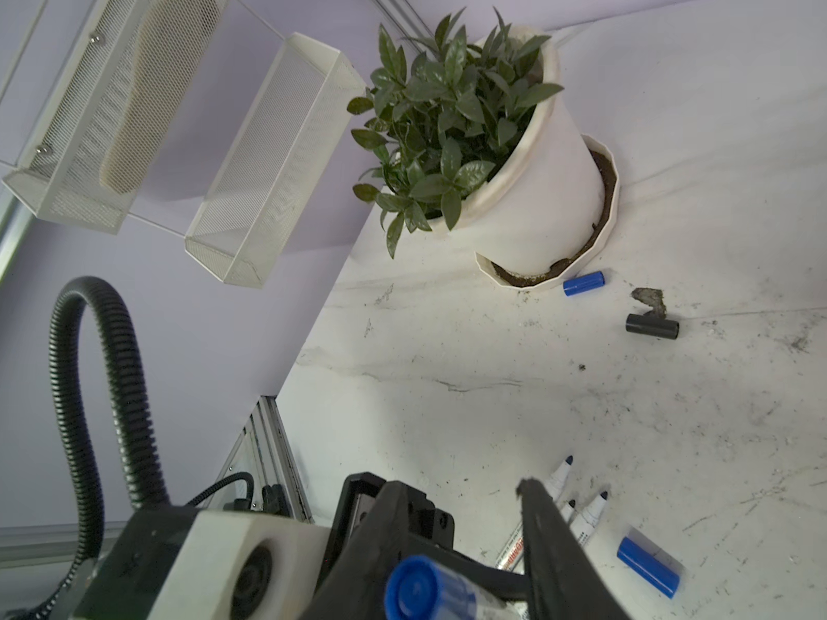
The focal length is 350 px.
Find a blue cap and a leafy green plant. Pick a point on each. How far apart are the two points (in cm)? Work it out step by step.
Blue cap: pixel (591, 280), depth: about 30.5 cm
Leafy green plant: pixel (453, 108), depth: about 22.2 cm
Offset across the image: about 15.5 cm
Depth offset = 30.5 - 22.2 = 8.3 cm
Straight-line distance = sqrt(offset across the image^2 + depth offset^2) = sqrt(15.5^2 + 8.3^2) = 17.6 cm
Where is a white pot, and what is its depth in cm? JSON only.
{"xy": [529, 218], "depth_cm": 27.0}
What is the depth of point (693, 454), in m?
0.230
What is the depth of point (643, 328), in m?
0.266
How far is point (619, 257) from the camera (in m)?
0.307
